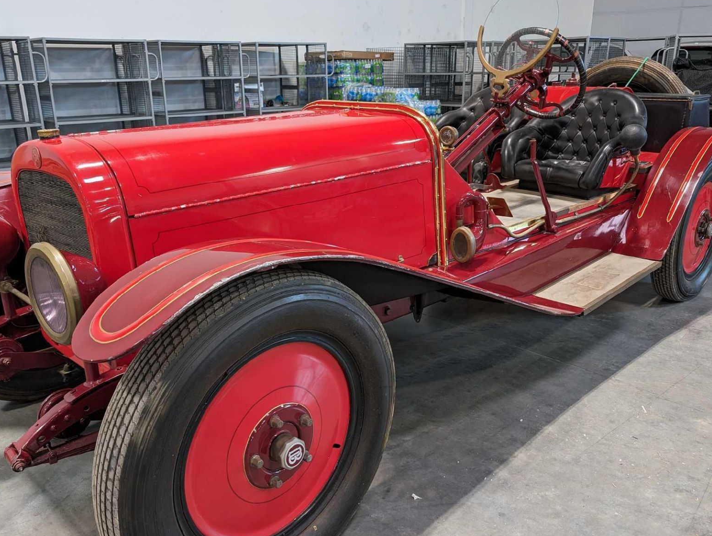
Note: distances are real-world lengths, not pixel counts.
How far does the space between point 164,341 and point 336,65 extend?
25.5 feet

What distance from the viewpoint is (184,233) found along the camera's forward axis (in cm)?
186

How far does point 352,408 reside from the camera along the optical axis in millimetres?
1845

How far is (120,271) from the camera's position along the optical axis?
1758 millimetres

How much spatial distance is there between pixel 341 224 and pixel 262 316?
821 mm

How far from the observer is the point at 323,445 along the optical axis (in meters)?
1.80

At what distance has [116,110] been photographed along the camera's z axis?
769 cm

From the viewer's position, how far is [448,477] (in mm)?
2197

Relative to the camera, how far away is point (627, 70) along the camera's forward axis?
4.50 metres

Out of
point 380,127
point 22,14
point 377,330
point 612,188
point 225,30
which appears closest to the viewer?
point 377,330

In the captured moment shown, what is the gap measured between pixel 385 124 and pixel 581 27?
1350cm

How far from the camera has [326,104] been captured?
289 cm

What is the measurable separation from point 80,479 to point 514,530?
159 centimetres

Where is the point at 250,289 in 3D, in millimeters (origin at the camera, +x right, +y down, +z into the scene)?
(-268, 56, 1514)

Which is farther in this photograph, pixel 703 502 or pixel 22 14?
pixel 22 14

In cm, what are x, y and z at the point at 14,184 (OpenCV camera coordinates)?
(-122, -30, 213)

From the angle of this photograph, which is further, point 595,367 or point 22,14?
point 22,14

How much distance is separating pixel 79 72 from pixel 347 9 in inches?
161

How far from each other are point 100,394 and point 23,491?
0.70 metres

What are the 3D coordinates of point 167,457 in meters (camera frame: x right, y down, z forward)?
(-0.44, 0.44, 1.38)

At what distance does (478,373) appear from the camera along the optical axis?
298 cm

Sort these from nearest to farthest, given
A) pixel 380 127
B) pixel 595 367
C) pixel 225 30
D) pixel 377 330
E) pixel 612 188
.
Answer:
pixel 377 330, pixel 380 127, pixel 595 367, pixel 612 188, pixel 225 30

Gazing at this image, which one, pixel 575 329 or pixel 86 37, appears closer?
pixel 575 329
